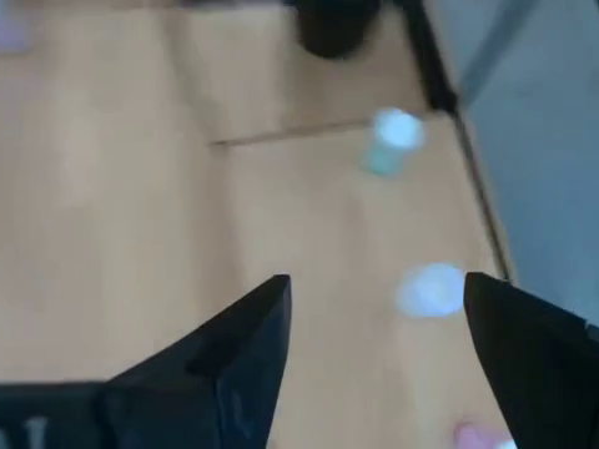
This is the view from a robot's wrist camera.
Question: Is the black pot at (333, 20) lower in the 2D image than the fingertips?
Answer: No.

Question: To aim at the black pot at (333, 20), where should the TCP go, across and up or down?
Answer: Left by 1.8 cm, up by 9.5 cm.

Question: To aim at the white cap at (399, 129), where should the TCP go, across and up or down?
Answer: Right by 2.7 cm, up by 2.0 cm.

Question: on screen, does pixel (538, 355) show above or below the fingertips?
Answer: Below.

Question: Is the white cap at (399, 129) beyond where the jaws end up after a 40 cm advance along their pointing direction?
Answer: No.

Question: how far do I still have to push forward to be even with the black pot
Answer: About 28.0 cm.

